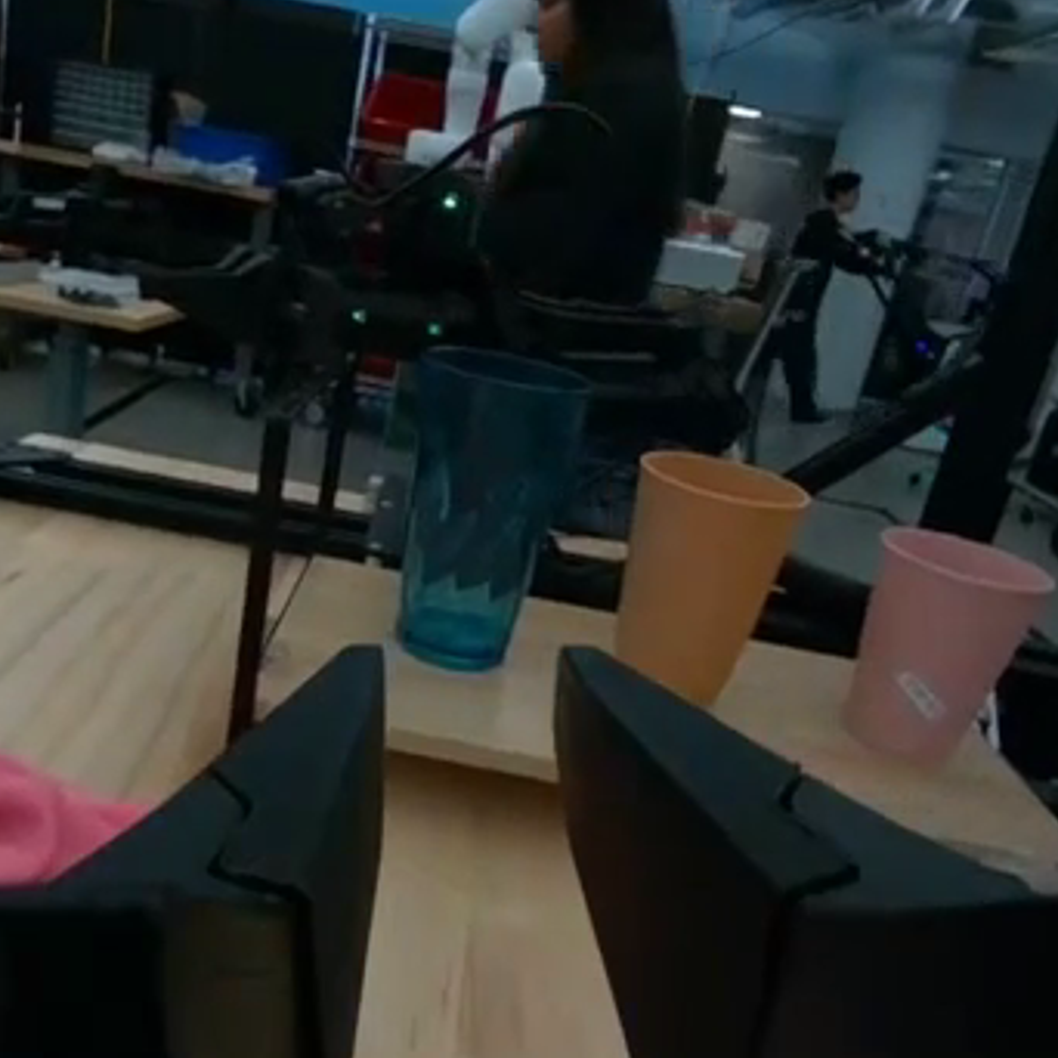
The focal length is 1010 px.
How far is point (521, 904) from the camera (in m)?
0.437
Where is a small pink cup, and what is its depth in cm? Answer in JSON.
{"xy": [957, 595], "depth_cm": 48.3}
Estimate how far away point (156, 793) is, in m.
0.465
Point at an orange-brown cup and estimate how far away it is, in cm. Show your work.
Position in the image: (722, 508)
Opposite edges: (633, 545), (761, 600)
Apparent size = √((761 - 633)² + (600 - 545)²) = 139 px
Real size ≈ 6.9 cm
Depth = focal length × real size / apparent size = 1010 × 6.9 / 139 = 50.1 cm
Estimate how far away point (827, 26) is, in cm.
457.2
